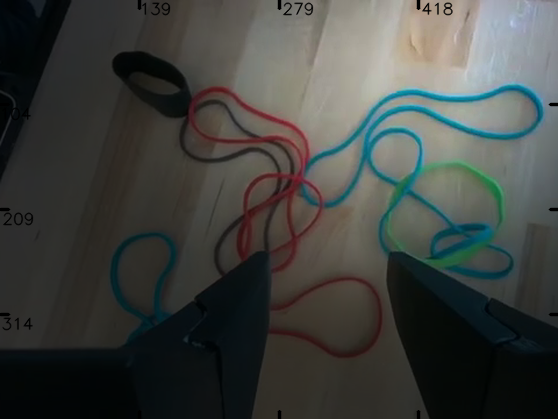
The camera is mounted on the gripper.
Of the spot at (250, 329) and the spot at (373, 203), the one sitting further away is the spot at (373, 203).
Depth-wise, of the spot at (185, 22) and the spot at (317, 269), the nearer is the spot at (317, 269).
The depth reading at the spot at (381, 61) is 21.8 cm.
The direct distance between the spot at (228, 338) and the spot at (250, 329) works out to 1.6 cm.
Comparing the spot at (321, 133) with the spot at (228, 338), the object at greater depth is the spot at (321, 133).
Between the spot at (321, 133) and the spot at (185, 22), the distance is 12.3 cm.
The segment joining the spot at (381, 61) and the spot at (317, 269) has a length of 12.7 cm.
